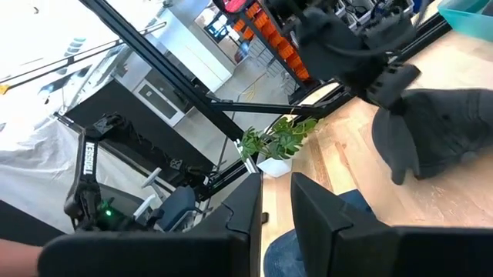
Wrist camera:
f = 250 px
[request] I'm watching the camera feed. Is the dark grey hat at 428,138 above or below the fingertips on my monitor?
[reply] Above
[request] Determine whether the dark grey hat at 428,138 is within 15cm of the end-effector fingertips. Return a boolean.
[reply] False
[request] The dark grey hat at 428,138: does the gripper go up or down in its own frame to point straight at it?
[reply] Down
